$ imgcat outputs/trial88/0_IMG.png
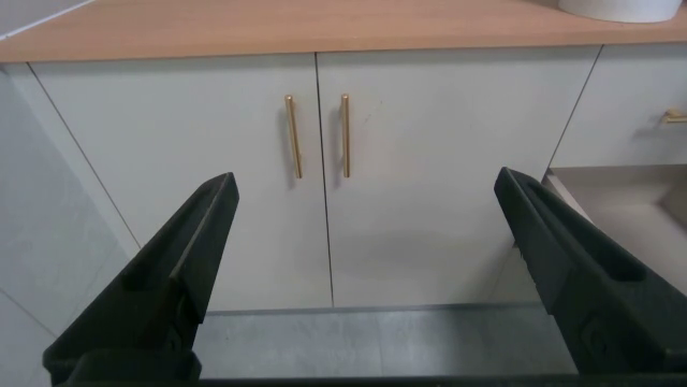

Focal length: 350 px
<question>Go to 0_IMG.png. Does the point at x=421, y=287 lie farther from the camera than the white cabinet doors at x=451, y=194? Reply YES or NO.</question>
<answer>YES.</answer>
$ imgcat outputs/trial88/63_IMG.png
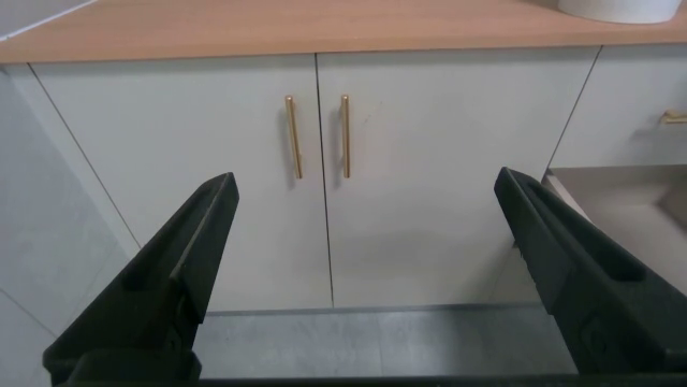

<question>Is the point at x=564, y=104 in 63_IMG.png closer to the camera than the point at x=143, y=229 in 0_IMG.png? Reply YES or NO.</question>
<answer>YES.</answer>
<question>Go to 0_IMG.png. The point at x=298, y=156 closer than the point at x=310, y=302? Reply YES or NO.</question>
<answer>YES.</answer>
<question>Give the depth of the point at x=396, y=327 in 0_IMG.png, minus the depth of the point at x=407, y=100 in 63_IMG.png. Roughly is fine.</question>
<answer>0.47 m.</answer>
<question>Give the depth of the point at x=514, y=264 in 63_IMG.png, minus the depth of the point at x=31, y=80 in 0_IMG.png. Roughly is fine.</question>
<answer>0.35 m.</answer>
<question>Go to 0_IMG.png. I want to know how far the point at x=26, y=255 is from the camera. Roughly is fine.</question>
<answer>0.52 m.</answer>
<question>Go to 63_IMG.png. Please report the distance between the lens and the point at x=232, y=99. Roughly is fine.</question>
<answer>0.53 m.</answer>
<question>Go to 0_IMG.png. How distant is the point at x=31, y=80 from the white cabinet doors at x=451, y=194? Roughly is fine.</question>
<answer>0.70 m.</answer>
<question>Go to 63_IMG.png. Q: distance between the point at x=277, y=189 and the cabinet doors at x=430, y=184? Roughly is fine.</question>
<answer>0.29 m.</answer>
